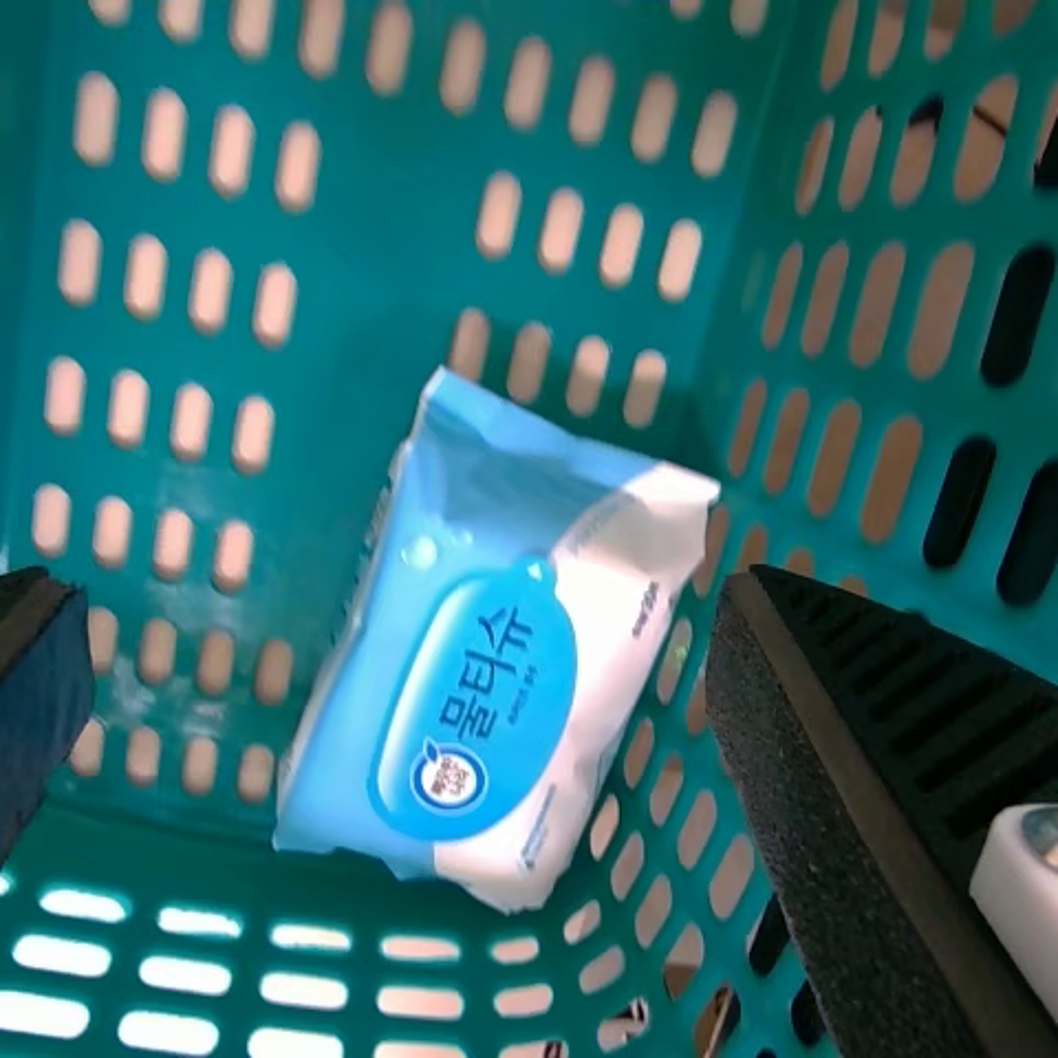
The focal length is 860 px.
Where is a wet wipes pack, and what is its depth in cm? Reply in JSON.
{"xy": [534, 552], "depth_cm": 21.2}
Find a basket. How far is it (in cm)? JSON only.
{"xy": [117, 274], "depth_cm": 23.6}
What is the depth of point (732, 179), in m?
0.241
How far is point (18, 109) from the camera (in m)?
0.213
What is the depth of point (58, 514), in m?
0.252
